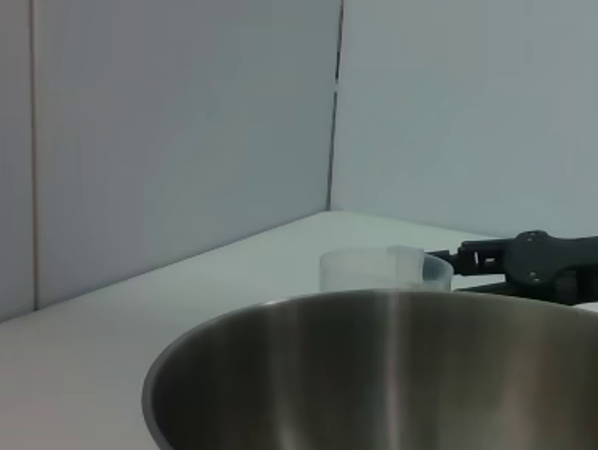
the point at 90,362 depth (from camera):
55.3 centimeters.
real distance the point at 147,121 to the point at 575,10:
38.0 centimeters.
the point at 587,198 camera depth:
84.3 centimeters.
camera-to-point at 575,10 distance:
82.1 centimeters.
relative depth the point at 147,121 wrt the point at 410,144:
-21.5 centimeters.
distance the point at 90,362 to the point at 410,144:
44.7 centimeters.
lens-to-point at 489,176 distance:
88.0 centimeters.
